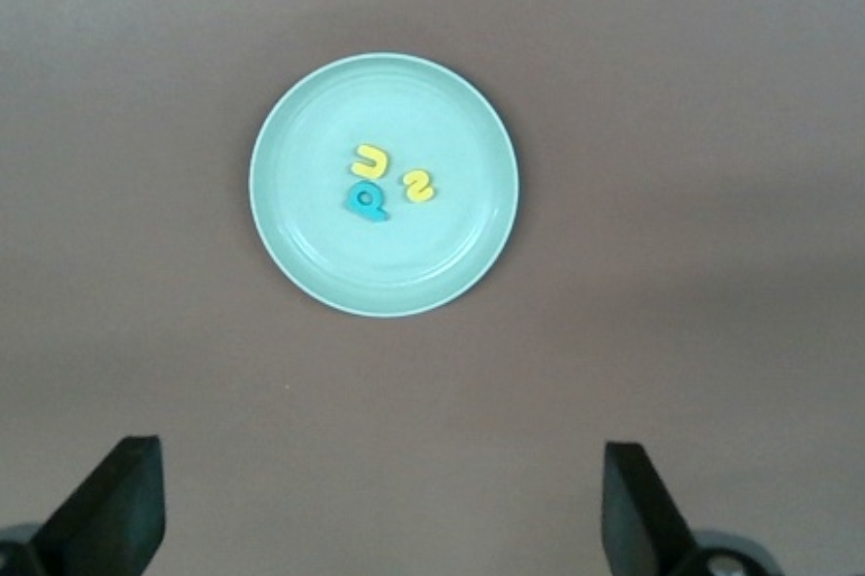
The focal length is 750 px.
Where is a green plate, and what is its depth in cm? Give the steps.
Pixel: (301, 243)
Edges: (289, 90), (480, 280)
Size in the image = sqrt((480 - 289)^2 + (280 - 90)^2) = 269 px
Physical size: about 20.0 cm
Distance = focal length * physical size / size in the image = 750 * 20.0 / 269 = 55.8 cm
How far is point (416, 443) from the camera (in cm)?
62.0
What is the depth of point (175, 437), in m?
0.620
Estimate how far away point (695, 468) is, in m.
0.623
